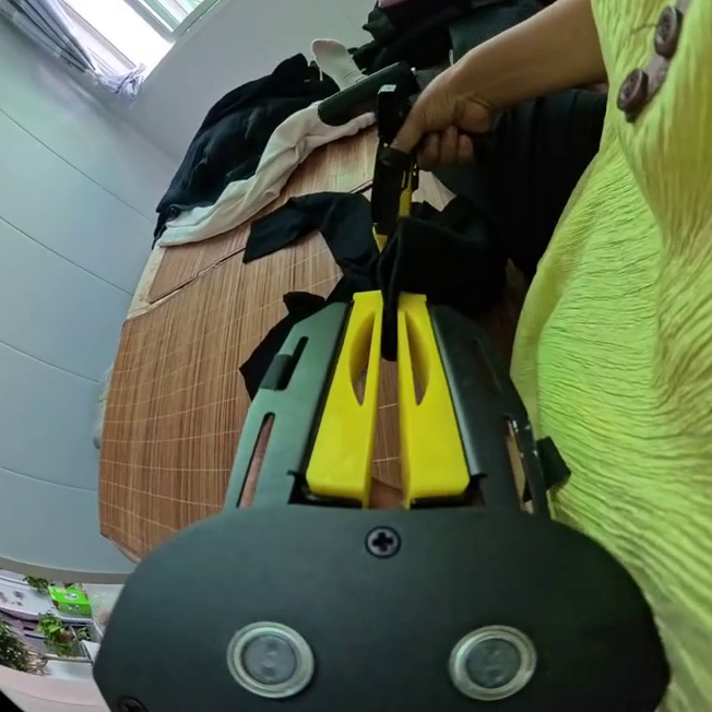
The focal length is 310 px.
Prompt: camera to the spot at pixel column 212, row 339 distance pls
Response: roughly 85.6 cm

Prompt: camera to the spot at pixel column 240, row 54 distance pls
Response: roughly 136.6 cm

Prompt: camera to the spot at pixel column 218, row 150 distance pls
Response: roughly 104.0 cm

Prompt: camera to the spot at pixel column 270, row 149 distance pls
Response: roughly 85.1 cm

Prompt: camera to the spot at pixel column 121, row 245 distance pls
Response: roughly 178.3 cm

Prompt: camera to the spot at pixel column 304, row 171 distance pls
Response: roughly 87.4 cm

